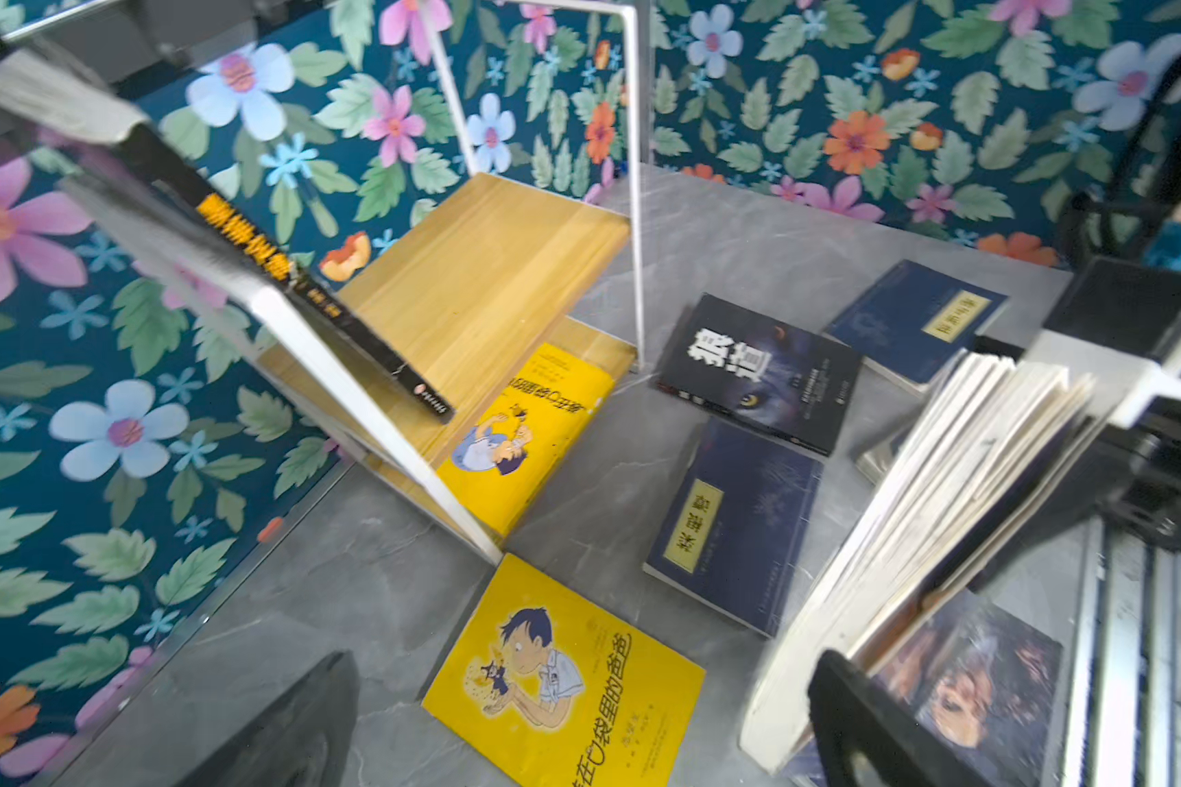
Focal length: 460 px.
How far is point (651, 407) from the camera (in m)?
0.568
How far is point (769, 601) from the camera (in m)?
0.426
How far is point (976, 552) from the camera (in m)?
0.142
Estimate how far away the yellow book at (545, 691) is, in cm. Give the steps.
Real span ≈ 21.0 cm
Endpoints: (457, 639), (672, 767)
Span in pixels = √((672 − 457)² + (767 − 639)²) = 250 px
Distance = focal length × real span ÷ span in pixels = 460 × 21.0 ÷ 250 = 38.6 cm
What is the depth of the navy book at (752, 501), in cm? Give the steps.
Real span ≈ 18.5 cm
Endpoints: (708, 604), (778, 443)
Span in pixels = √((778 − 708)² + (604 − 443)²) = 176 px
Distance = focal length × real span ÷ span in pixels = 460 × 18.5 ÷ 176 = 48.4 cm
